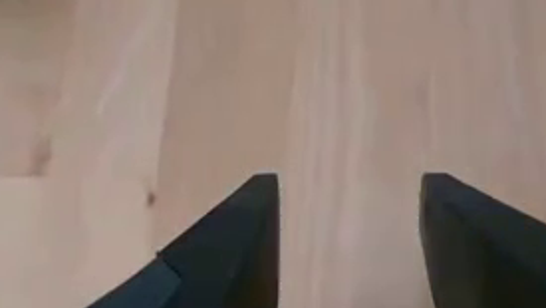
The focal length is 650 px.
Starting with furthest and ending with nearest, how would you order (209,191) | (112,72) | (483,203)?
(112,72), (209,191), (483,203)

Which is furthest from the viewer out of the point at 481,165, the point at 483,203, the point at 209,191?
the point at 209,191

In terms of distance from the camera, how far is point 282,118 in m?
0.22

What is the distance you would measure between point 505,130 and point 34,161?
17.1 cm

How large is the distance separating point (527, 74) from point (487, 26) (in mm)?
20

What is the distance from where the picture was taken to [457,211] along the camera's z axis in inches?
3.54

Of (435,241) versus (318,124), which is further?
(318,124)

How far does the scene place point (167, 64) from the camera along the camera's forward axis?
238 millimetres

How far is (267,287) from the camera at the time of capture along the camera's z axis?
91mm

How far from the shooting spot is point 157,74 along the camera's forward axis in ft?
0.78

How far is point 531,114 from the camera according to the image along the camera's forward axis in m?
0.20

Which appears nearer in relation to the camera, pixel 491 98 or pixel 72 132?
pixel 491 98

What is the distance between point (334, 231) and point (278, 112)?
0.04 meters

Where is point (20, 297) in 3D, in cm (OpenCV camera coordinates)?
(-9.1, 5.1, 24.0)

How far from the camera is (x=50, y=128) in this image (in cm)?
24.9

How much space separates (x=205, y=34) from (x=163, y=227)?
2.79 inches

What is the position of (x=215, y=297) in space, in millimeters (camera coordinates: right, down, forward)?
(-6, 14, 67)

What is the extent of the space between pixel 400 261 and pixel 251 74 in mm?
81

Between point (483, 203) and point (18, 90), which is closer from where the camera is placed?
point (483, 203)

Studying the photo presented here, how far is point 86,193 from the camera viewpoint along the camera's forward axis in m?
0.24

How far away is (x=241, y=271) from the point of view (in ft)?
0.24

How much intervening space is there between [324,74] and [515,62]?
2.43 inches

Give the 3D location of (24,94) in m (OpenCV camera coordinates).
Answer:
(-0.098, -0.024, 0.256)
